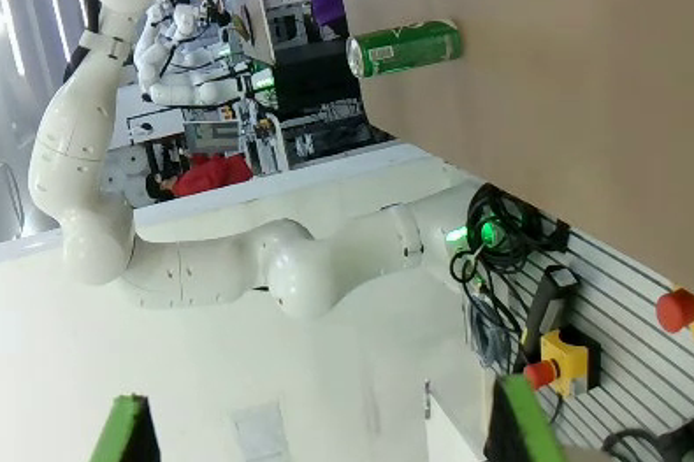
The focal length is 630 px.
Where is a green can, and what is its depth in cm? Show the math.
Position in the image: (389, 51)
Edge pixels: (399, 26), (408, 69)
Apparent size = √((408 - 399)² + (69 - 26)²) = 44 px
Actual size ≈ 5.2 cm
Distance = focal length × actual size / apparent size = 630 × 5.2 / 44 = 74.5 cm
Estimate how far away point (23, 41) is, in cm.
546.8
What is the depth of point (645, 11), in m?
0.405
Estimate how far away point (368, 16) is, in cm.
102.4
